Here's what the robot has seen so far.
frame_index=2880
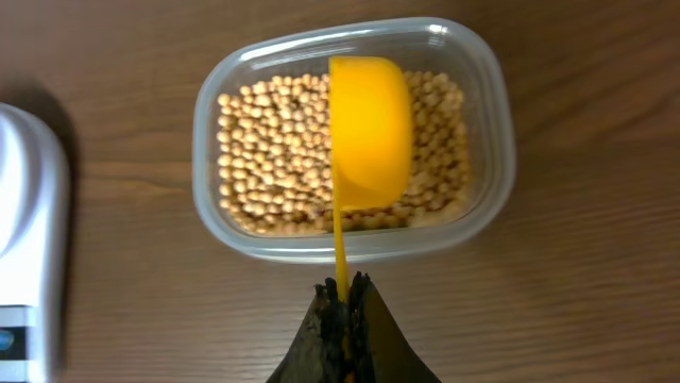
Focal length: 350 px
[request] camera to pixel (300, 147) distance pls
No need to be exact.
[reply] around 20 cm
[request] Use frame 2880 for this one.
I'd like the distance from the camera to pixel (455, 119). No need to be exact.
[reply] around 20 cm
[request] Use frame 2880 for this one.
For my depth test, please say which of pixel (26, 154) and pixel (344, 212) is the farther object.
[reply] pixel (26, 154)
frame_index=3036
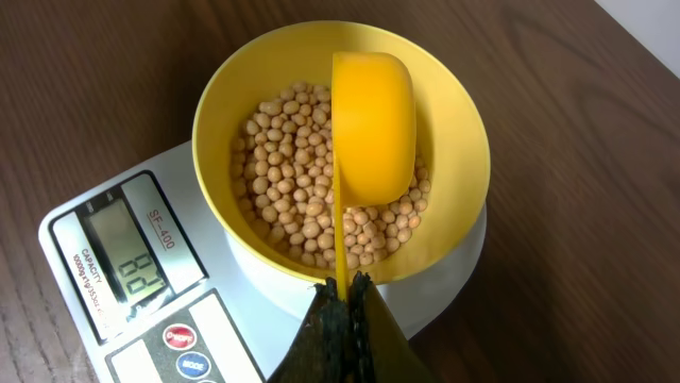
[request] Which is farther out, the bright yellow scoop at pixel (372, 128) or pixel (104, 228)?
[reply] pixel (104, 228)
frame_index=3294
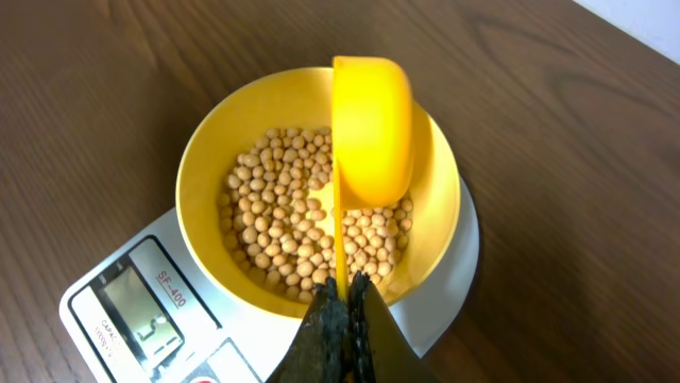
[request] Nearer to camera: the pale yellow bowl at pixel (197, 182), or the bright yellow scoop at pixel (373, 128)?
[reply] the bright yellow scoop
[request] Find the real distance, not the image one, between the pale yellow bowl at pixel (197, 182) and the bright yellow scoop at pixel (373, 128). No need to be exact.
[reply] around 8 cm
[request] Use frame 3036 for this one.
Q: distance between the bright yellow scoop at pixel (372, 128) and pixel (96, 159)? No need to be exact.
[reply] around 18 cm
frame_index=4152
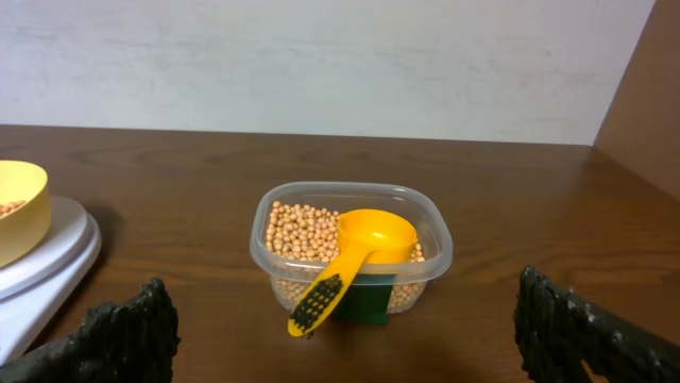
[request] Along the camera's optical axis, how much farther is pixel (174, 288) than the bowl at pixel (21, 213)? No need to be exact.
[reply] around 5 cm
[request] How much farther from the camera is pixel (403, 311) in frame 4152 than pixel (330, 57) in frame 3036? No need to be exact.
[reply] 13 cm
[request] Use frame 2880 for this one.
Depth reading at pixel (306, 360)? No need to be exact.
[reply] around 6 cm
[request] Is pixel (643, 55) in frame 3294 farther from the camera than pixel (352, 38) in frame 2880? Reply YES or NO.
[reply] YES
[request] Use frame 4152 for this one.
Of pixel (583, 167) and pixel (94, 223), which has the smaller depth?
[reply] pixel (94, 223)
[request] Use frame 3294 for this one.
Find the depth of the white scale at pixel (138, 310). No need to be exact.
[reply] around 18 cm
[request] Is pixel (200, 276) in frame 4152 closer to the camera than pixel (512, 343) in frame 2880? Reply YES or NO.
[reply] NO
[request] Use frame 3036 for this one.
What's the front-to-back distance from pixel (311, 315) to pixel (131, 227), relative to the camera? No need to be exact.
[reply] around 9 cm
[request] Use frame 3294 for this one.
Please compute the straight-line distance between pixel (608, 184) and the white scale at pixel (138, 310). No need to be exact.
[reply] around 32 cm
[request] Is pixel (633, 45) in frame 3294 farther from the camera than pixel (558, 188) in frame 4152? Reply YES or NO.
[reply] NO
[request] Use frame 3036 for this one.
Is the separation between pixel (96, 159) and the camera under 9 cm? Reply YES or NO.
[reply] NO
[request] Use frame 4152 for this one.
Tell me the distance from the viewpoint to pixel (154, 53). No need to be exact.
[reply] around 53 cm
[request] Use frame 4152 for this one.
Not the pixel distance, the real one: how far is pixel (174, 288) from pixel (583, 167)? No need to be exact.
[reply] around 65 cm
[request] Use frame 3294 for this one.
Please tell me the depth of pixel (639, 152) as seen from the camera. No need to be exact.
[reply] around 27 cm
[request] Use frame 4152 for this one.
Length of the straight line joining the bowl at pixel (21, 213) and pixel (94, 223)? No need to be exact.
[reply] around 8 cm
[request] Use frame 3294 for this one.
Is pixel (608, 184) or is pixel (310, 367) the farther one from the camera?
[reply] pixel (608, 184)
